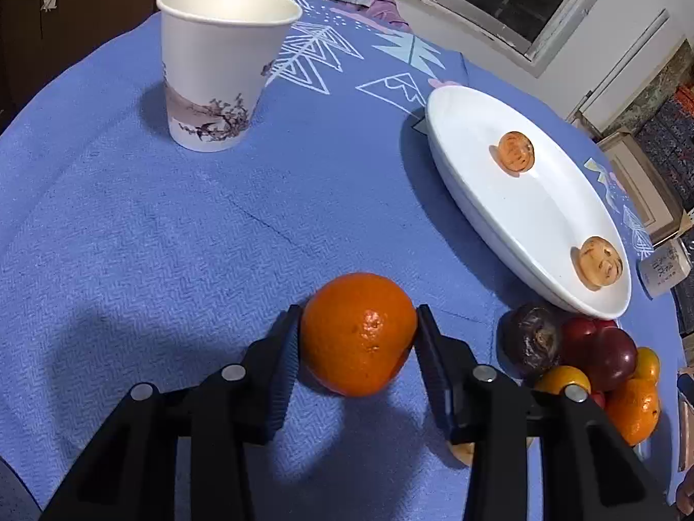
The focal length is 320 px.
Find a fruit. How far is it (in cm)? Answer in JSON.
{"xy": [358, 325], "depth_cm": 9.6}
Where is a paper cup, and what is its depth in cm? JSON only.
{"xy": [222, 31], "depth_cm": 10.0}
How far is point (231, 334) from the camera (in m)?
0.113
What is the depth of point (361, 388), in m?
0.097
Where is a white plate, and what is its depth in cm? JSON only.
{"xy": [532, 216], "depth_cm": 24.3}
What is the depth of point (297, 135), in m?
0.195
